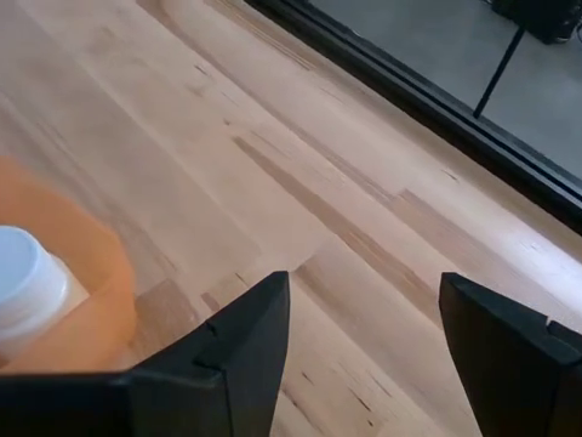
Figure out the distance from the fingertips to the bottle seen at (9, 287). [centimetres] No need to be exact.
Approx. 13 centimetres
